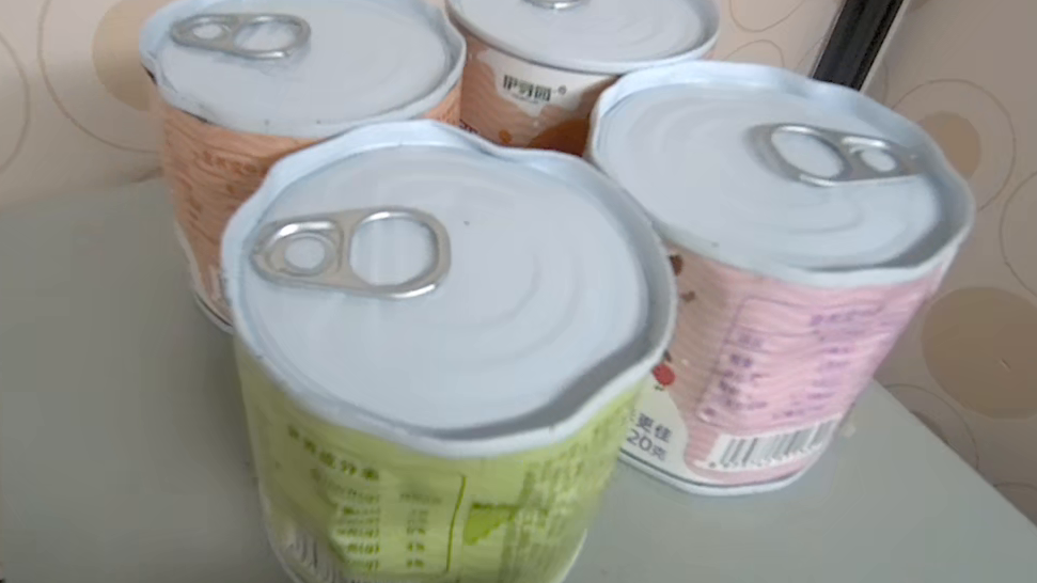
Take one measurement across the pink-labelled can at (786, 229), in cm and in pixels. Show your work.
Actual size ~ 8.8 cm
Edges: (769, 68), (813, 464)
Size in the image = sqrt((813 - 769)**2 + (464 - 68)**2) = 398 px
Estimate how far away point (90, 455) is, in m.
0.161
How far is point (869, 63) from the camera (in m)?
0.597
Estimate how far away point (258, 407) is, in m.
0.114
